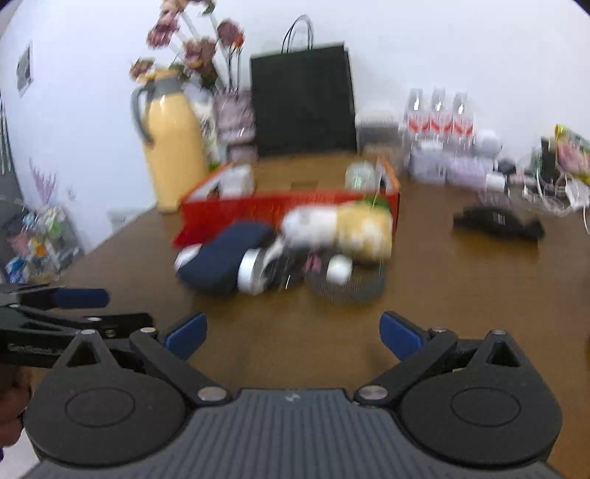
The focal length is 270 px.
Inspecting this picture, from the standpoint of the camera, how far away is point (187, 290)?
0.32 metres

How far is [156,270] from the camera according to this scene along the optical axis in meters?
0.36

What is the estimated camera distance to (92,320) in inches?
5.16

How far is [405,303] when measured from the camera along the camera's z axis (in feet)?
0.85

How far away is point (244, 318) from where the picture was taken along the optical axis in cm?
27.0

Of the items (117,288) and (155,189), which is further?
(155,189)

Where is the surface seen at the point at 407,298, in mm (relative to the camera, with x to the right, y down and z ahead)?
(117, 54, 267)

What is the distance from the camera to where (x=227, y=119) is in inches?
25.59

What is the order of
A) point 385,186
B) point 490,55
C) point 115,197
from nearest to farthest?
point 385,186 → point 490,55 → point 115,197

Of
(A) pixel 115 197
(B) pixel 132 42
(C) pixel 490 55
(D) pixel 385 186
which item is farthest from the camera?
(A) pixel 115 197

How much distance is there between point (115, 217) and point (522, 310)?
152.5cm

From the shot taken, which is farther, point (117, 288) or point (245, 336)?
point (117, 288)

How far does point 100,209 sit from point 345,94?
1342 millimetres

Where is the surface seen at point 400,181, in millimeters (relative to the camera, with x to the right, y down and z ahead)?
(236, -144, 571)

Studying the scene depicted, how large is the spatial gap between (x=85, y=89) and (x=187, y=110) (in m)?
0.94

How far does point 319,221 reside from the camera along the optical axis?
0.33m

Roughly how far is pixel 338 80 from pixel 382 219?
0.43 m

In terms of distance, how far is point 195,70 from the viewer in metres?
0.53

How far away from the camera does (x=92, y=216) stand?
1.26m

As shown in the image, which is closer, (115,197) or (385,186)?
(385,186)

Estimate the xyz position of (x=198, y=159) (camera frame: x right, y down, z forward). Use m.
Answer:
(-0.207, -0.188, 0.549)

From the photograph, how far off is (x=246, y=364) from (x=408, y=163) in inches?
22.57

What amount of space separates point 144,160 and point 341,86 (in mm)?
821
